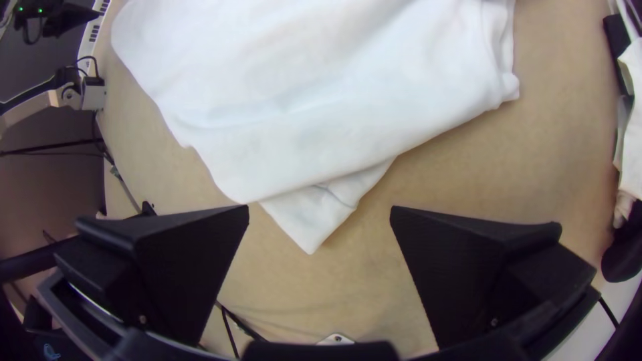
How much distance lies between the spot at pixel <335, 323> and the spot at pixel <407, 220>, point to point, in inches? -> 6.9 in
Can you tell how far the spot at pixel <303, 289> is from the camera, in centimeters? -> 19.1 cm
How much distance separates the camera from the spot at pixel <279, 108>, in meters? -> 0.153 m
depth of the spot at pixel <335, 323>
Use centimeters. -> 18.6 cm
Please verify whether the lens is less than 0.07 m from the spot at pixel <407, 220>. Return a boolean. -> False
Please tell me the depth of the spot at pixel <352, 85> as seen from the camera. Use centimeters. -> 14.3 cm
